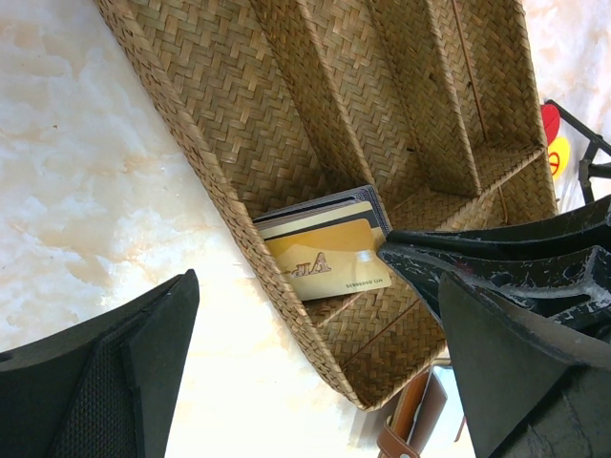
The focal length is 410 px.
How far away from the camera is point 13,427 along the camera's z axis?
61 mm

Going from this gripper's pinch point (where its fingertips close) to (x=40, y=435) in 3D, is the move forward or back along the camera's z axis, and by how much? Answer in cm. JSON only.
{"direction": "back", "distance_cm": 8.2}

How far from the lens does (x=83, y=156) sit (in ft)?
0.80

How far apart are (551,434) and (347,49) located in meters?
0.28

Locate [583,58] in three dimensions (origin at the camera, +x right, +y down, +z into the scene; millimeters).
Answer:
(302, -185, 435)

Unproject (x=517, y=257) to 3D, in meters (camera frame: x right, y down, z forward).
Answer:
(0.103, 0.014, 0.197)

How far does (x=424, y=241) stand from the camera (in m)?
0.23

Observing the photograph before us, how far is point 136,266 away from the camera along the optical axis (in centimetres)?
27.1

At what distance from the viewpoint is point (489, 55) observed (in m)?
0.33

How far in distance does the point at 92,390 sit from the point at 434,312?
20.3cm

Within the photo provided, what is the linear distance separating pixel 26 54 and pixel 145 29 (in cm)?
6.4

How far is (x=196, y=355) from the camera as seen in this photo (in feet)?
1.00

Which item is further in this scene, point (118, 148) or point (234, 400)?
point (234, 400)

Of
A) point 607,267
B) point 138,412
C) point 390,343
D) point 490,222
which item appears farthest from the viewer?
point 490,222

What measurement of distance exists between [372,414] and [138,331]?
0.36 metres

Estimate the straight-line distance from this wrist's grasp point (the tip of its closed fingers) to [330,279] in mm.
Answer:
124

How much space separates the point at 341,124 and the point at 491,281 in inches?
4.88

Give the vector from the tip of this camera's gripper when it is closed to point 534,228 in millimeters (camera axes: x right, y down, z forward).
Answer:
(105, -20, 44)

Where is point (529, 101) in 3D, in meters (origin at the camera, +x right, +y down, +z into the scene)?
(0.177, -0.101, 0.319)

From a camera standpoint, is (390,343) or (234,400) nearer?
(234,400)

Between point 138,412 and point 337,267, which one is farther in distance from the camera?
point 337,267

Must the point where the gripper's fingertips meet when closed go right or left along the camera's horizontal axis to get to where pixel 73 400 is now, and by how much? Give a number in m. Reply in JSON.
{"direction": "left", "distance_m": 0.046}

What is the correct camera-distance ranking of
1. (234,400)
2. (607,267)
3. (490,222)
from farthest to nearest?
(490,222), (234,400), (607,267)

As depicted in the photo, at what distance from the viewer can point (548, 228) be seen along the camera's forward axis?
0.19 metres

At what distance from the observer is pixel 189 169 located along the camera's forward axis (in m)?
0.27

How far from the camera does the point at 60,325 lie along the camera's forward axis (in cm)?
25.8

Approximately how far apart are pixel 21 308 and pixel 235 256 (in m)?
0.13
